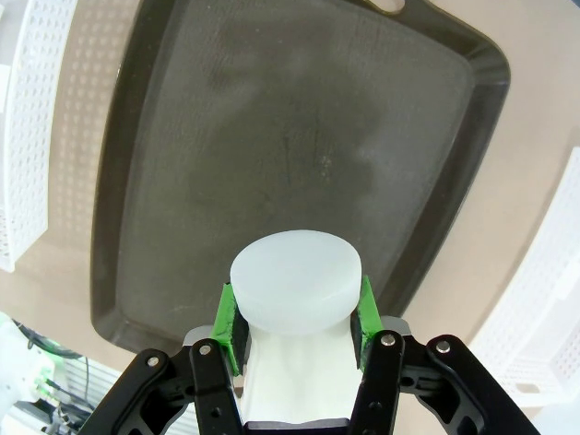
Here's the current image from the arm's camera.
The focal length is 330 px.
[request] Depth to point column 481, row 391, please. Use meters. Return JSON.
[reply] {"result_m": 0.073}
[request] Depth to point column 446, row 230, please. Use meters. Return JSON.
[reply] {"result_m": 0.251}
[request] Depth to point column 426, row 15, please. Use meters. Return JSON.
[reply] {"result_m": 0.200}
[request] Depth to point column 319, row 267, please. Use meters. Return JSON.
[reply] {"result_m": 0.128}
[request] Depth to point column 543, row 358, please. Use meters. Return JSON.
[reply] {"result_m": 0.357}
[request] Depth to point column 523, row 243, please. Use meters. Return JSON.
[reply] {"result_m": 0.290}
